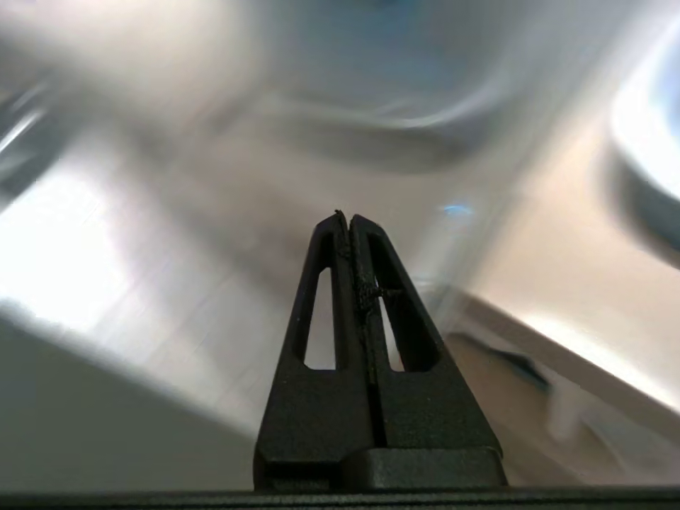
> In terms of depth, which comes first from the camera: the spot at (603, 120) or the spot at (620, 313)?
The spot at (620, 313)
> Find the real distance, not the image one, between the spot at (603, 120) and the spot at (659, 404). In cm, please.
Roughly 29.0 centimetres
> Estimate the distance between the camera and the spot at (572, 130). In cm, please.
Roughly 49.6 centimetres
